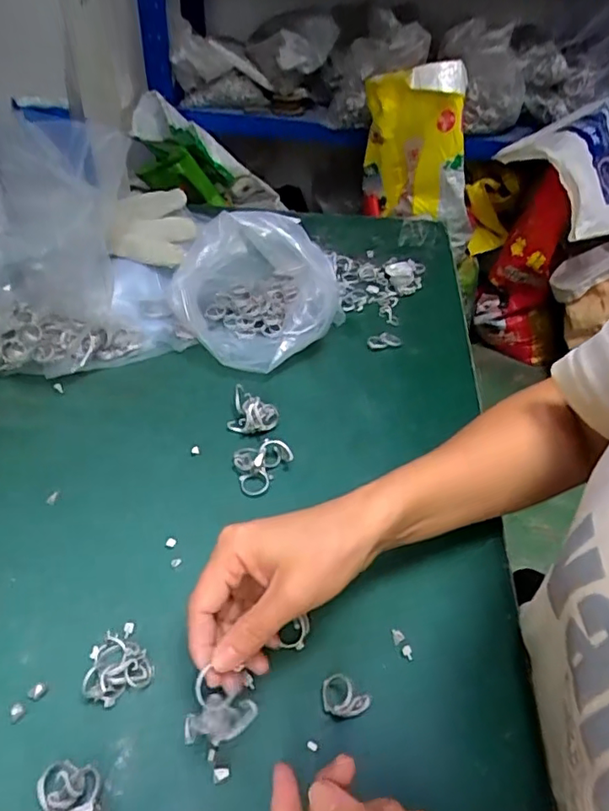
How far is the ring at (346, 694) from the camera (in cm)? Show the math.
Edges: (321, 697), (370, 697)
Real size ≈ 2.9 cm
Size in pixels = 370 − 321 = 49 px
Focal length ≈ 570 px
Distance = focal length × real size ÷ size in pixels = 570 × 2.9 ÷ 49 = 33.7 cm
